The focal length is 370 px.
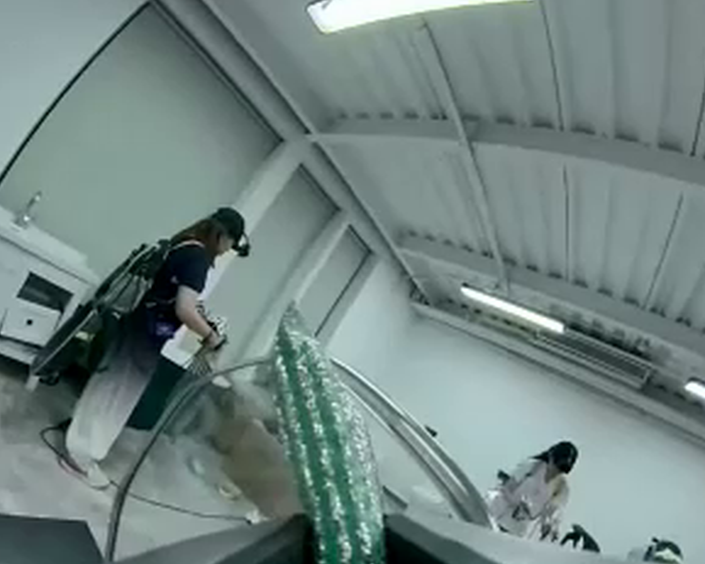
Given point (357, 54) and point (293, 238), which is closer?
point (357, 54)

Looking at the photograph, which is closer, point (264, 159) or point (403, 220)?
point (264, 159)

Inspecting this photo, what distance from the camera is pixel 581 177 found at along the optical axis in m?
2.169

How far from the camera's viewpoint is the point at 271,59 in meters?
2.637

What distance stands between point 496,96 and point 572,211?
3.348ft

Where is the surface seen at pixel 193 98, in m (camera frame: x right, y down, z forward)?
(-1.182, -1.421, 2.601)

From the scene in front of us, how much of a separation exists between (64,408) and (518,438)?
14.683 feet

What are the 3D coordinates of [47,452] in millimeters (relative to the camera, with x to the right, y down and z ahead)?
(-1468, 766, 1329)

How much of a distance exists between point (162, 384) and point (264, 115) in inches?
90.61

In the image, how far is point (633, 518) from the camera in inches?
115.24

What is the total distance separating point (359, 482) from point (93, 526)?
1.744m

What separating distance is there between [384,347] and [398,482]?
1.830 m

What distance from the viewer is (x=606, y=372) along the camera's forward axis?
11.213 ft

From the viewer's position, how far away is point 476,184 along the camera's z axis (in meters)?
2.567

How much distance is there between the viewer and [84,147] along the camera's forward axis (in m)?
2.114

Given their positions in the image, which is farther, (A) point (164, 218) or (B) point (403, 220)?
(B) point (403, 220)

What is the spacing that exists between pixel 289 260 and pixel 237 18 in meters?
2.148

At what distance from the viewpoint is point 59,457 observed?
4.446ft

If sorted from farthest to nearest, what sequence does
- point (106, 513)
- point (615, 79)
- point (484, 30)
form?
point (484, 30) → point (615, 79) → point (106, 513)

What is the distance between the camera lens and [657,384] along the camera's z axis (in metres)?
3.296

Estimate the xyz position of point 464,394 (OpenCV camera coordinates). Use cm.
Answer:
(146.4, 142.7, 450.5)

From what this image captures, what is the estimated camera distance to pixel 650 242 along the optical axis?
219.2 centimetres

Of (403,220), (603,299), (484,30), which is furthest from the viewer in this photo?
(403,220)
